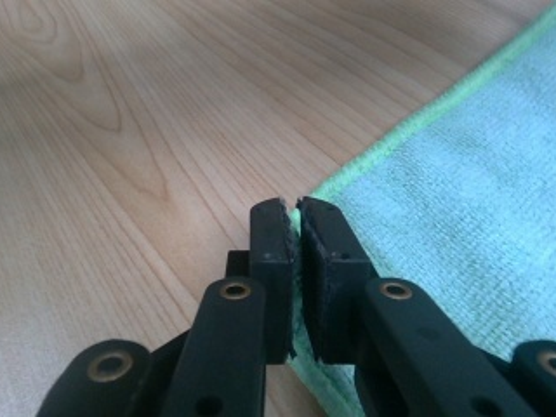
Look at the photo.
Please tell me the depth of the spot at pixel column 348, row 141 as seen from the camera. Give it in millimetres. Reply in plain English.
The estimated depth of the spot at pixel column 348, row 141 from the camera is 138 mm.
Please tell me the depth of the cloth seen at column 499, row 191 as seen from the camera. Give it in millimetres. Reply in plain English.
The estimated depth of the cloth seen at column 499, row 191 from the camera is 125 mm.
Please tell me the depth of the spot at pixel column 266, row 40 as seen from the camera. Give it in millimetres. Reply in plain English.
The estimated depth of the spot at pixel column 266, row 40 from the camera is 172 mm.
